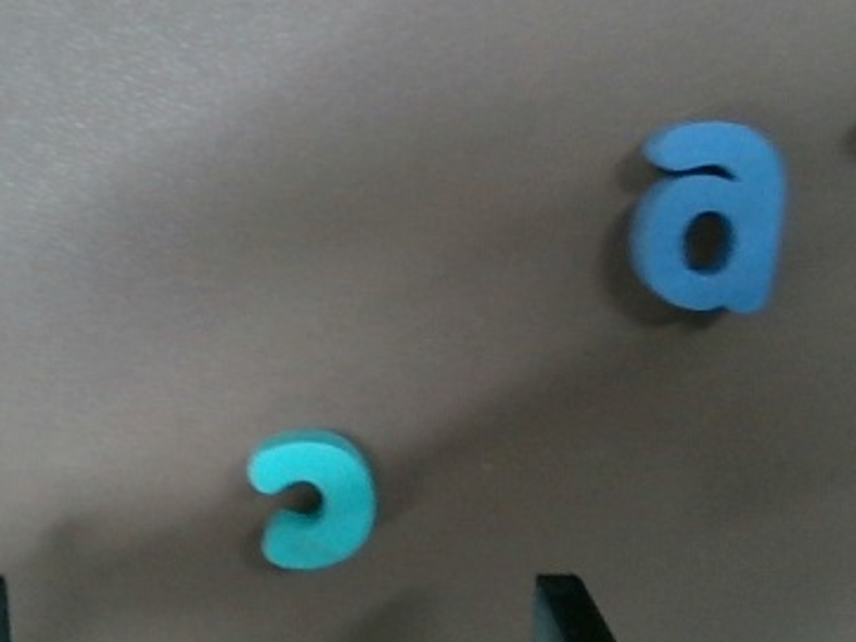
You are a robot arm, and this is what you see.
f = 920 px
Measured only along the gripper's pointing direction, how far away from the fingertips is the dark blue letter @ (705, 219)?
8 mm
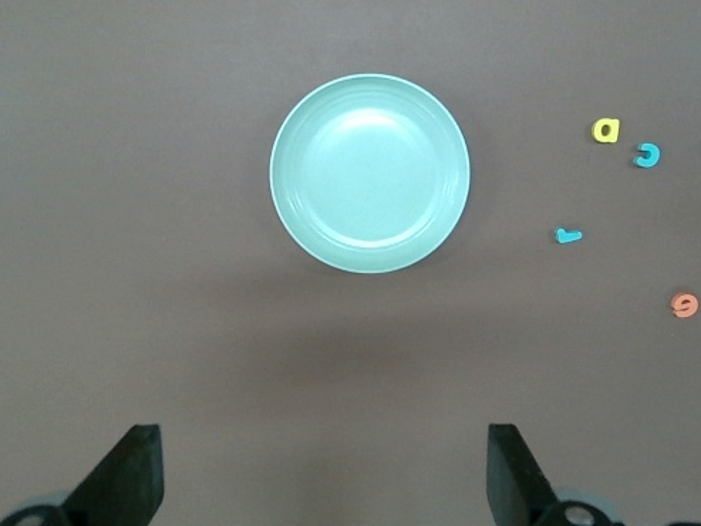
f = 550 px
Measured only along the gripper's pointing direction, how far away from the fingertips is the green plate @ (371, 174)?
407 mm
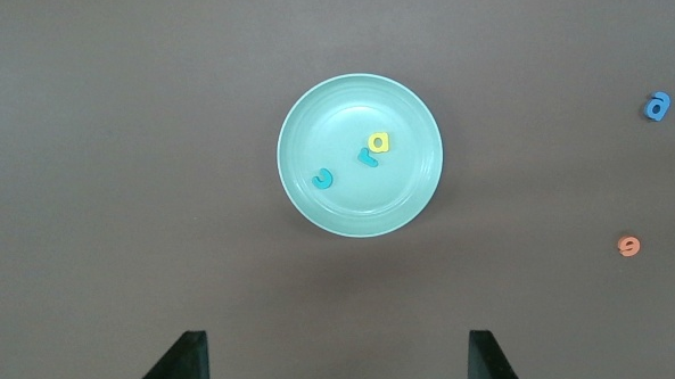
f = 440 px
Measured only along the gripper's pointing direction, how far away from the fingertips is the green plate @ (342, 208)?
388 mm
